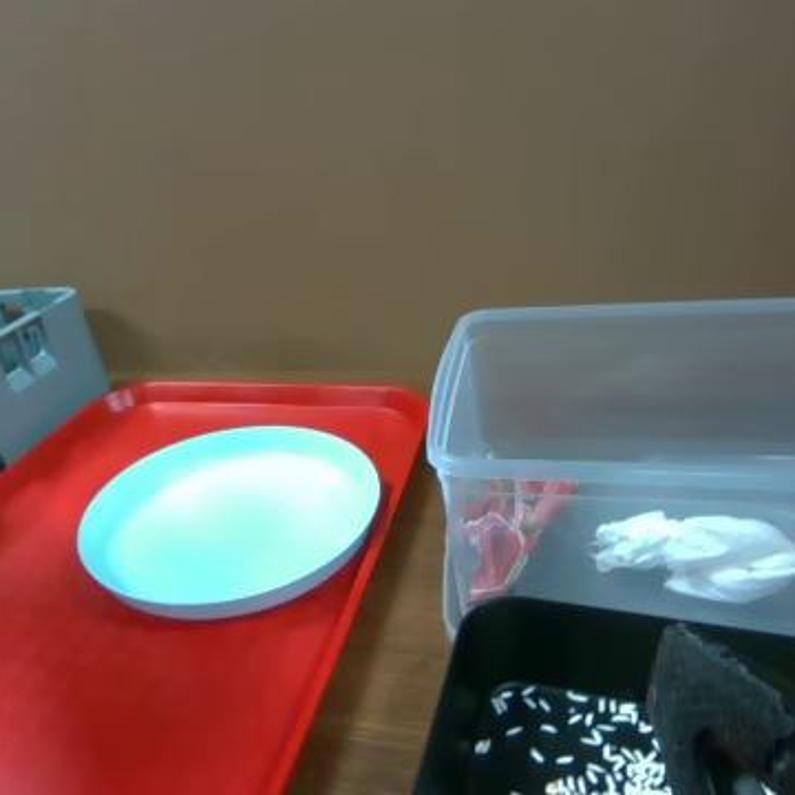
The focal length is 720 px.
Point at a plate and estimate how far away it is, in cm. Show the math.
Position in the image: (228, 522)
Opposite edges: (79, 556), (381, 489)
Apparent span = sqrt((381 - 79)^2 + (556 - 489)^2) = 309 px
Real span ≈ 18.5 cm
Distance from the camera = focal length * real span / apparent span = 720 * 18.5 / 309 = 43.1 cm
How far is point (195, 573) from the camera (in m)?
0.41
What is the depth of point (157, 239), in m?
0.64
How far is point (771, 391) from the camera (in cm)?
40.8
